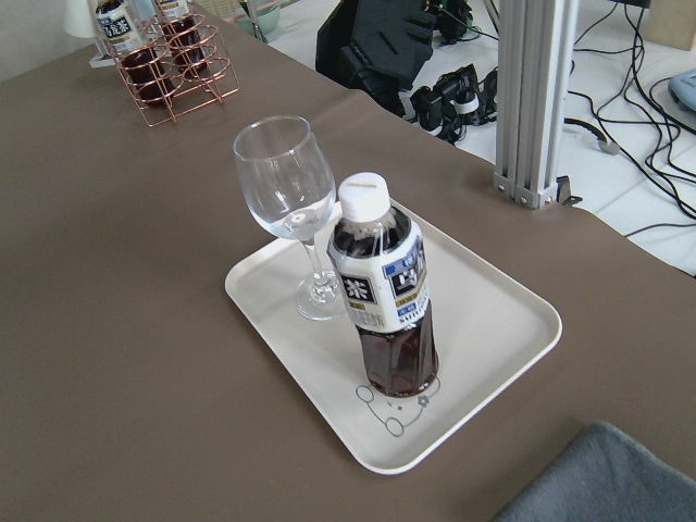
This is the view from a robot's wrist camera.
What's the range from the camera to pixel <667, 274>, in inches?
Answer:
approximately 18.4 in
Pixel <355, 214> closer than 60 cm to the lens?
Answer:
yep
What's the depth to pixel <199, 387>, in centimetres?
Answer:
approximately 48.4 cm
